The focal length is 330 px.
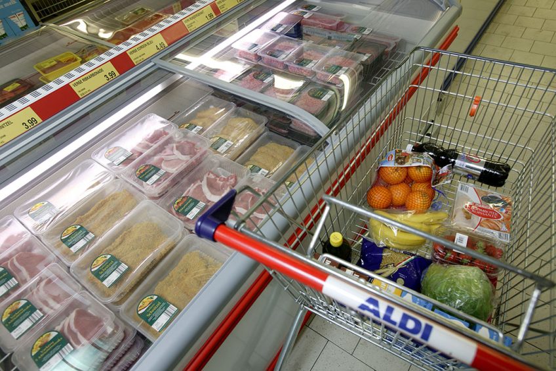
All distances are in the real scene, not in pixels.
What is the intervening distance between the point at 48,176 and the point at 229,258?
1.04 meters

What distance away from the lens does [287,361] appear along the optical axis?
6.45 feet

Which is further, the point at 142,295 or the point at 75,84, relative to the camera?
the point at 75,84

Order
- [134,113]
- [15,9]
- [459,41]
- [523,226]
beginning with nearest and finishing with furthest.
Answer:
[523,226] → [134,113] → [15,9] → [459,41]

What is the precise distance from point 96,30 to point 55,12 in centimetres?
46

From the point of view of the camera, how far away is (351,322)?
1.09 metres

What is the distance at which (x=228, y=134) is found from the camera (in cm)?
189

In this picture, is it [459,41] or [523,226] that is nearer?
[523,226]

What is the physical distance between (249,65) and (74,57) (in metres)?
1.08

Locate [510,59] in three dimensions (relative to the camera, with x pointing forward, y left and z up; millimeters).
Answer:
(3803, -2655, 1438)

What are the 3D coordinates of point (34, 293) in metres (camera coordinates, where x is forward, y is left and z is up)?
(1.29, 0.94, -0.42)

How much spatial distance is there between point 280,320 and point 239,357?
0.98 feet

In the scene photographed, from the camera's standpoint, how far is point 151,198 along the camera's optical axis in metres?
1.62

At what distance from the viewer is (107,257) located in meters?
1.37

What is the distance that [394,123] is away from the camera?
5.65 ft

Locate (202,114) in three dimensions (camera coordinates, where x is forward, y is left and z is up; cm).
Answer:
(201, 46, 43)

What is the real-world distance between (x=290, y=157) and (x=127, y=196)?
840 millimetres

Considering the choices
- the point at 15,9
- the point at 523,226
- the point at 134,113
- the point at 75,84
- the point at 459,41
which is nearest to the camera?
the point at 523,226

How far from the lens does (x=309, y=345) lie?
2023mm

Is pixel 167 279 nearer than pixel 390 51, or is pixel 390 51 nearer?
pixel 167 279

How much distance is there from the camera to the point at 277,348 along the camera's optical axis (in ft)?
5.84

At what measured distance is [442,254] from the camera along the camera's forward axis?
1.28 metres

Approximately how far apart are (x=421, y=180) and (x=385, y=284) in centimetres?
64
